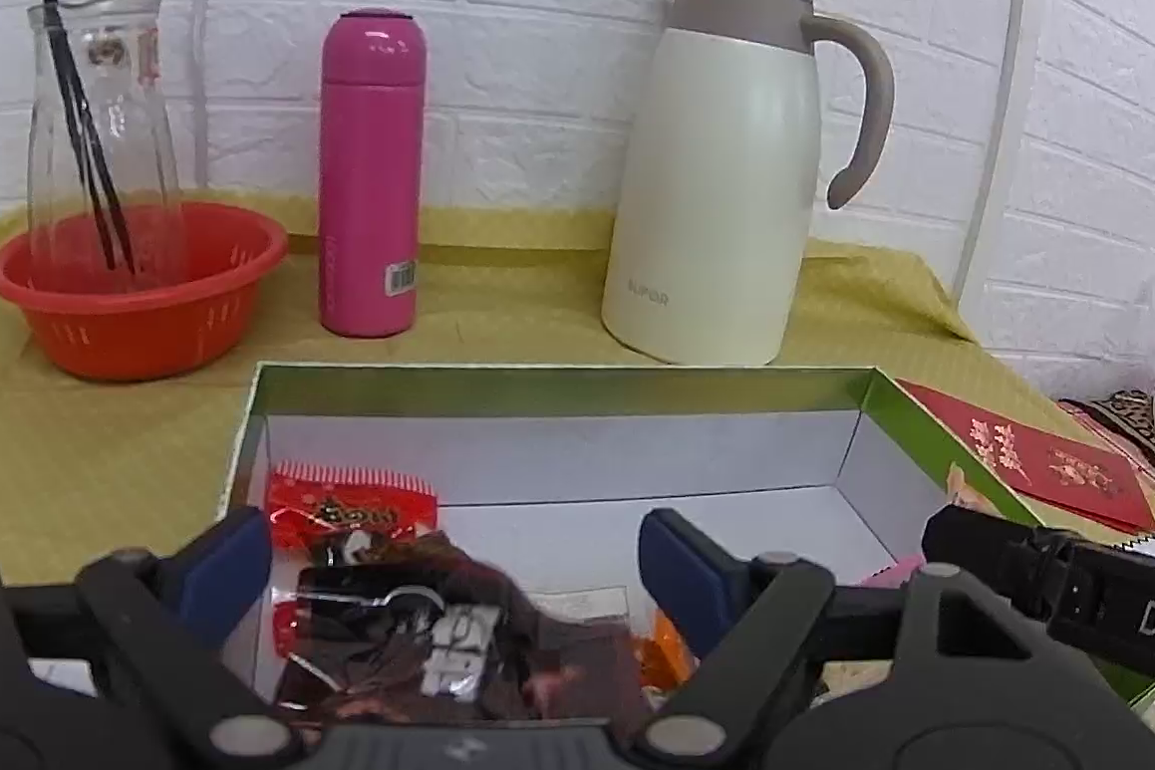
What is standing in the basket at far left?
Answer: A clear glass jar or carafe
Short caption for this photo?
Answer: Gripper over an open box of packaged snacks
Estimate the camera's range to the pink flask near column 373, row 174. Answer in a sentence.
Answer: The distance from the camera to the pink flask near column 373, row 174 is 0.422 meters.
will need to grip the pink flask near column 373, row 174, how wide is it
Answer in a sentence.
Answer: The physical width of the pink flask near column 373, row 174 comes out to 0.061 meters.
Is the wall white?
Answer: Yes, it's white.
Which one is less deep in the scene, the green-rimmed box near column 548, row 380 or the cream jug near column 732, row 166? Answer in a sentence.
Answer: Weighing the green-rimmed box near column 548, row 380 against the cream jug near column 732, row 166 for camera distance, the nearer is the green-rimmed box.
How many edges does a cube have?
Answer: Twelve edges
